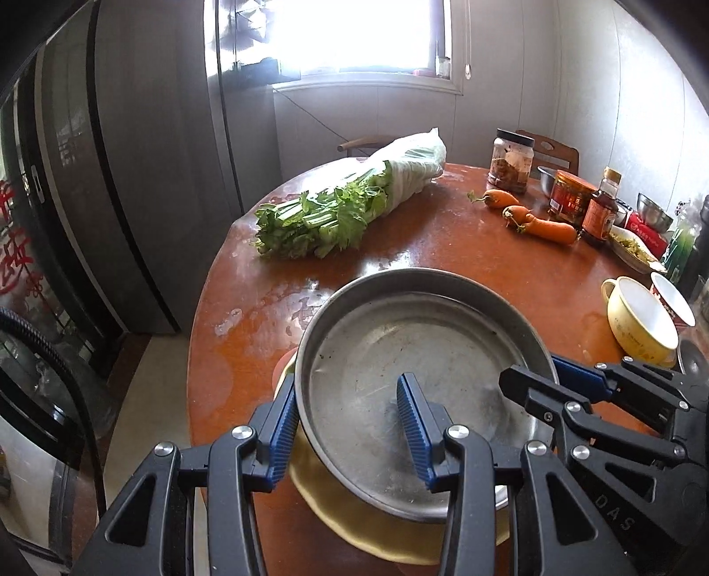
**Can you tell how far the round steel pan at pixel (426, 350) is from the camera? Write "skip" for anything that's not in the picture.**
14.8 centimetres

